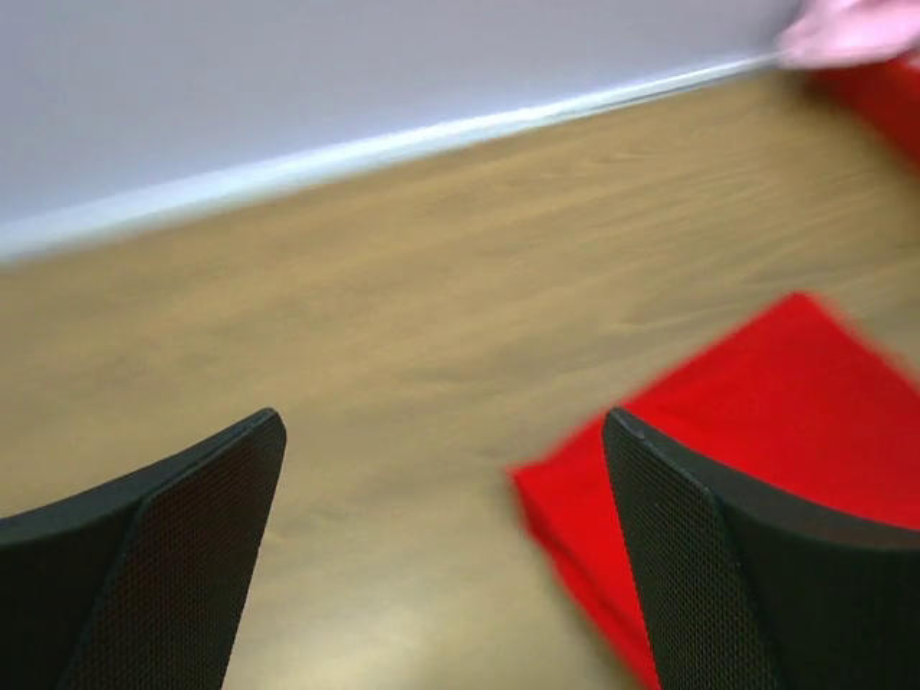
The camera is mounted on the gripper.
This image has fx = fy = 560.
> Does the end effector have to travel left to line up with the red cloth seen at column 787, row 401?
no
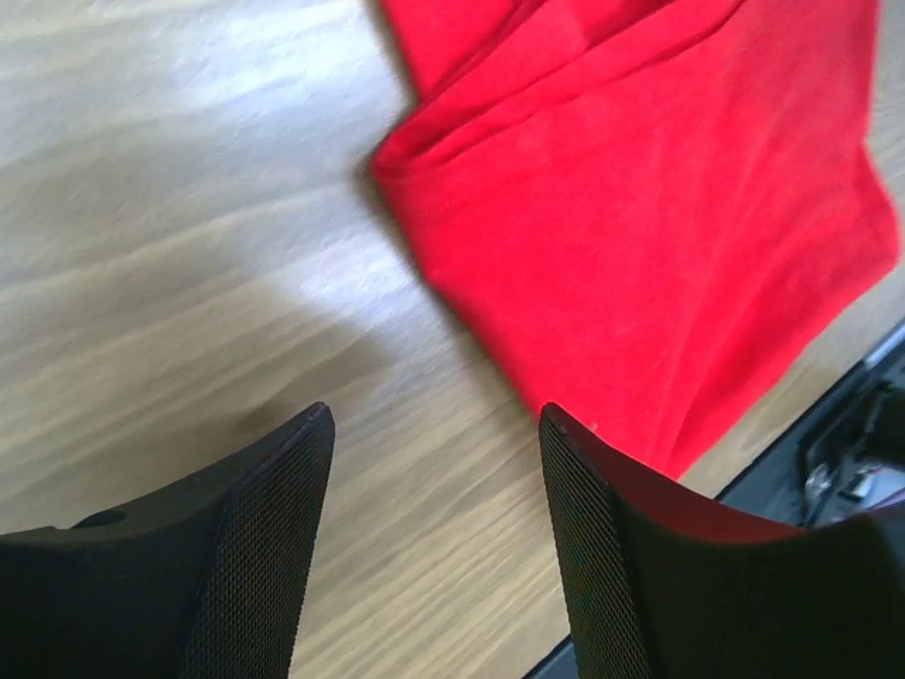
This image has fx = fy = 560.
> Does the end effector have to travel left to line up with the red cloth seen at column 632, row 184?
no
